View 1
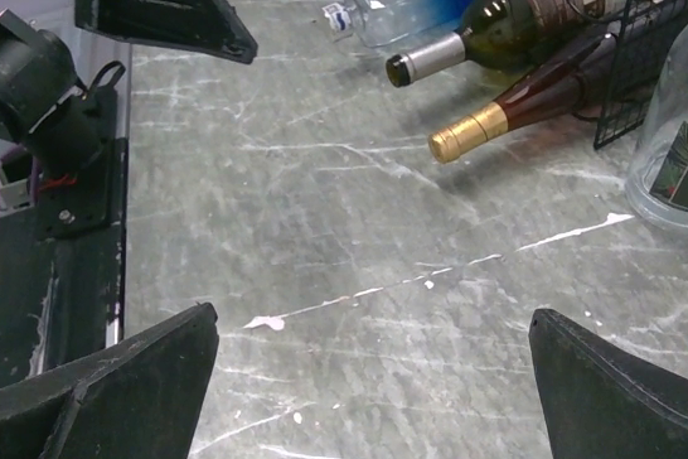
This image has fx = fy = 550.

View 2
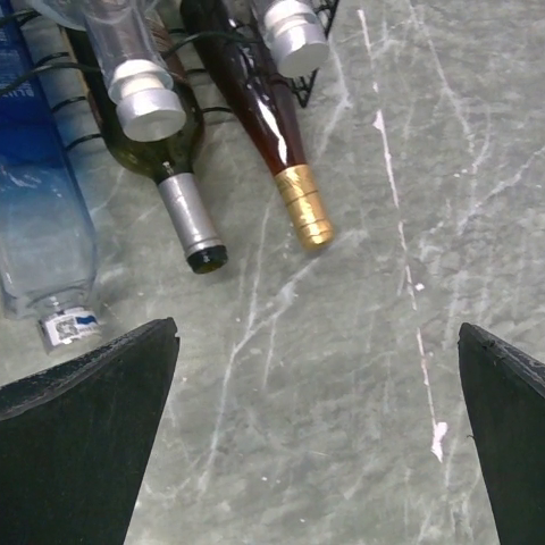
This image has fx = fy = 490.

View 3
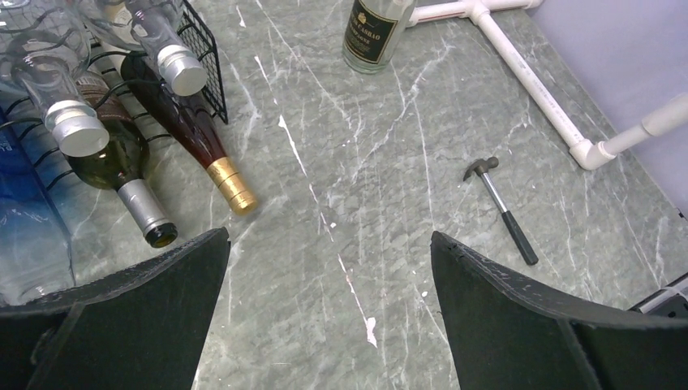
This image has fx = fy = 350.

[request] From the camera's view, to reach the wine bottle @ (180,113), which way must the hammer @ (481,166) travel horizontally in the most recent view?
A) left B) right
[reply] A
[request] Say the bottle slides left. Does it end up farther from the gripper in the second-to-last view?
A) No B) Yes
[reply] B
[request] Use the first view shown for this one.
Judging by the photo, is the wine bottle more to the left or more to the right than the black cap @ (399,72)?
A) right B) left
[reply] A
